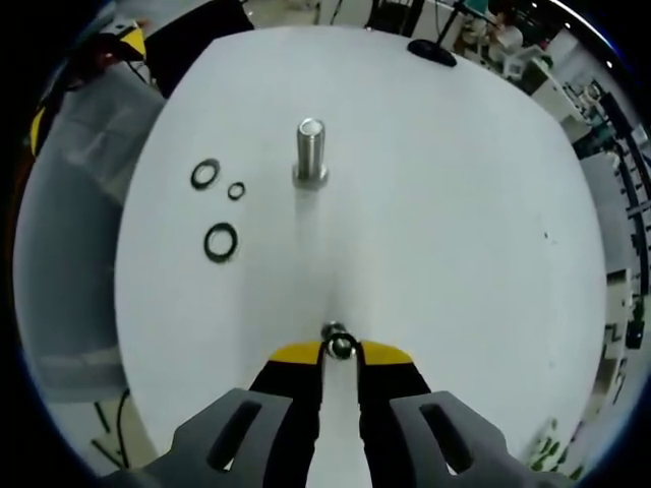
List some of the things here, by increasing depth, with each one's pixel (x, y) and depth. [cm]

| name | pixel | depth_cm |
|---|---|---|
| black ring | [216, 258] | 16.5 |
| silver metal bolt | [309, 172] | 16.8 |
| black ring | [214, 163] | 18.2 |

